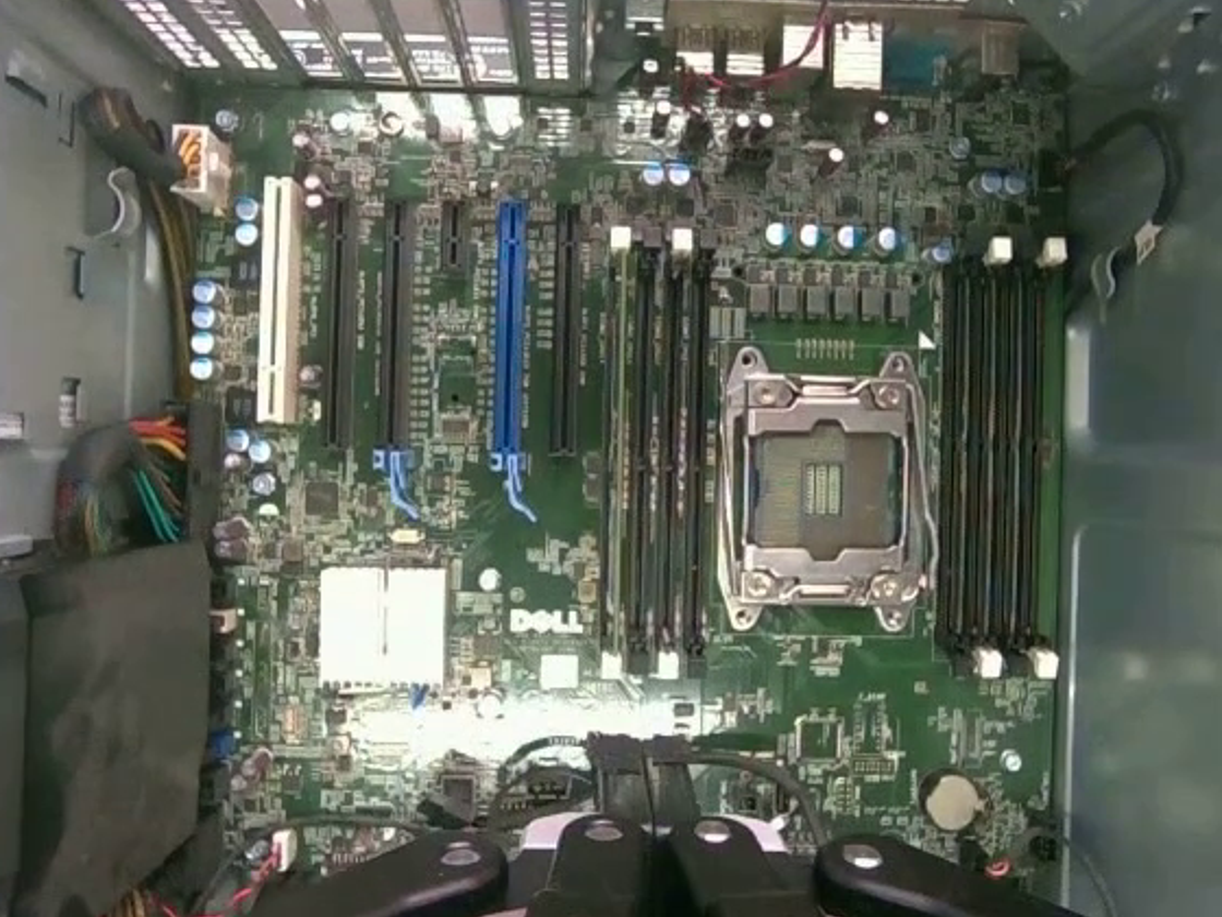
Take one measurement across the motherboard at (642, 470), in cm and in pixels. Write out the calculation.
True size ≈ 30.8 cm
Edge pixels: (225, 470), (1057, 470)
Apparent size = 1057 - 225 = 832 px
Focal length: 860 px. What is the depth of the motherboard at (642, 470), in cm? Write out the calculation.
Distance from the camera = focal length · true size / apparent size = 860 · 30.8 / 832 = 31.8 cm
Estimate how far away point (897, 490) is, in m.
0.32
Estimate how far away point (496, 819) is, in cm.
30.8
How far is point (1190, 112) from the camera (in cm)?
26.1
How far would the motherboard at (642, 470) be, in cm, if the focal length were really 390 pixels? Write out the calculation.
Distance from the camera = focal length · true size / apparent size = 390 · 30.8 / 832 = 14.4 cm
